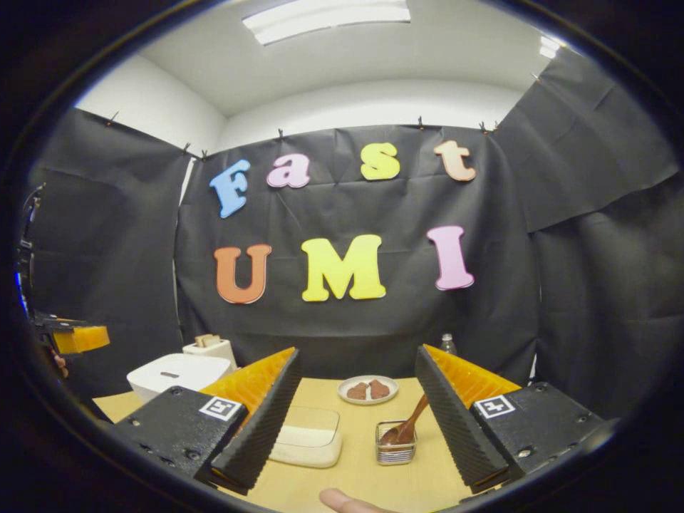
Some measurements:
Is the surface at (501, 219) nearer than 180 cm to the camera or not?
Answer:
yep
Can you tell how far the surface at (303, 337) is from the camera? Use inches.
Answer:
about 36.4 in
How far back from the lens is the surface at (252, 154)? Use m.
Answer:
about 1.192 m
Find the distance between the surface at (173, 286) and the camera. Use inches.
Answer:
about 39.6 in
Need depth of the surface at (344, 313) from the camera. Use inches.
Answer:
about 36.7 in
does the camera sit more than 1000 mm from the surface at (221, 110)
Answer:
yep
